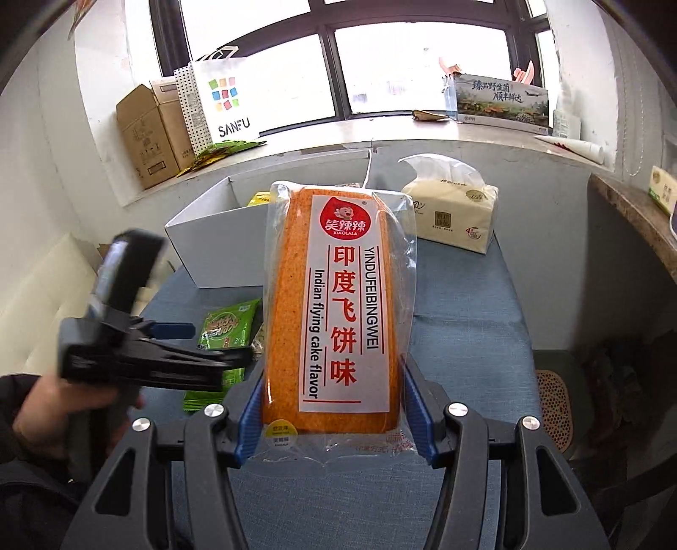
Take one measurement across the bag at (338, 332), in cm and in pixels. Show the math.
Real span ~ 6.2 cm
Endpoints: (265, 327), (408, 338)
Span in the image = sqrt((408 - 265)**2 + (338 - 327)**2) = 143 px
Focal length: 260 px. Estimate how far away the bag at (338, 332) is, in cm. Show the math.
Distance = focal length * real span / span in the image = 260 * 6.2 / 143 = 11.3 cm
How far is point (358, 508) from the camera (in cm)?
14.3
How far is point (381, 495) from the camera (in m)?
0.148
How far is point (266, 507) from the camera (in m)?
0.149
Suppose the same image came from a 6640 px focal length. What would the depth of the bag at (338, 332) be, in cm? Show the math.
Distance = focal length * real span / span in the image = 6640 * 6.2 / 143 = 287.9 cm
